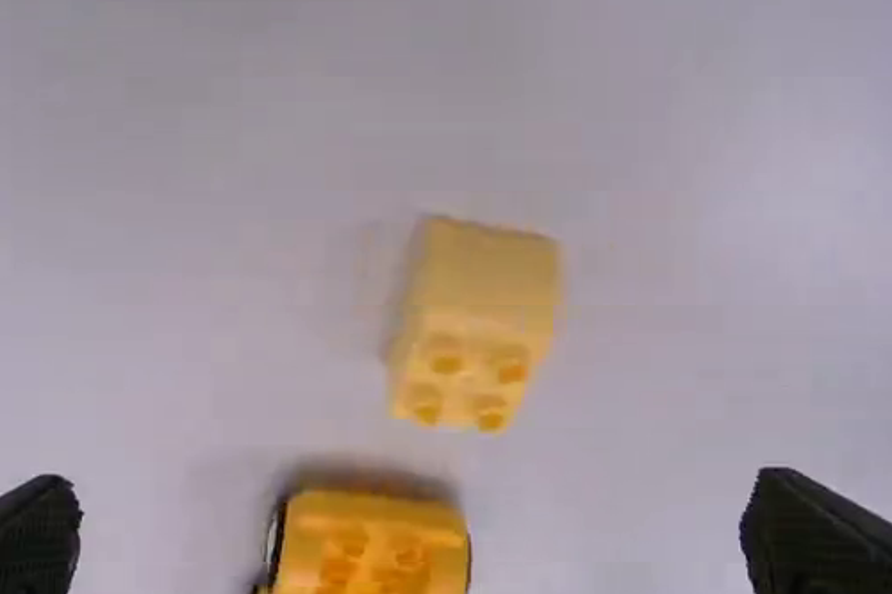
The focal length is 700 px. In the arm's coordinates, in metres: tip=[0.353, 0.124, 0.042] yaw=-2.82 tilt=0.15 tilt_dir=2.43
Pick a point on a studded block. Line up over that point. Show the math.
Studded block: at (475, 321)
Where the gripper would land: (389, 216)
Error right in the image ≈ 0.017 m
Error up in the image ≈ -0.017 m
Image right, in the arm's axes = (cos(yaw), sin(yaw)) = (cos(-2.82), sin(-2.82)) = (-0.949, -0.316)
Image up, in the arm's axes = (-sin(yaw), cos(yaw)) = (0.316, -0.949)
Move = error right × image right + error up × image up = 0.017 × (-0.949, -0.316) + (-0.017) × (0.316, -0.949) = (-0.022, 0.011) m
Target = tip + move = (0.353, 0.124) + (-0.022, 0.011) = (0.331, 0.135) m
Length of the move = √((-0.022)² + 0.011²) = 0.025 m
Lined up before the move (within 0.02 m)? 0.025 ≥ 0.02, so no
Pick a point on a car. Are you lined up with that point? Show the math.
Car: at (366, 561)
Where the gripper would land: (389, 216)
Error right in the image ≈ -0.011 m
Error up in the image ≈ -0.101 m
Image right, in the arm's axes = (cos(yaw), sin(yaw)) = (cos(-2.82), sin(-2.82)) = (-0.949, -0.316)
Image up, in the arm's axes = (-sin(yaw), cos(yaw)) = (0.316, -0.949)
Move = error right × image right + error up × image up = -0.011 × (-0.949, -0.316) + (-0.101) × (0.316, -0.949) = (-0.021, 0.099) m
Target = tip + move = (0.353, 0.124) + (-0.021, 0.099) = (0.332, 0.223) m
Length of the move = √((-0.021)² + 0.099²) = 0.101 m
Lined up (within 0.02 m)? 0.101 ≥ 0.02, so no
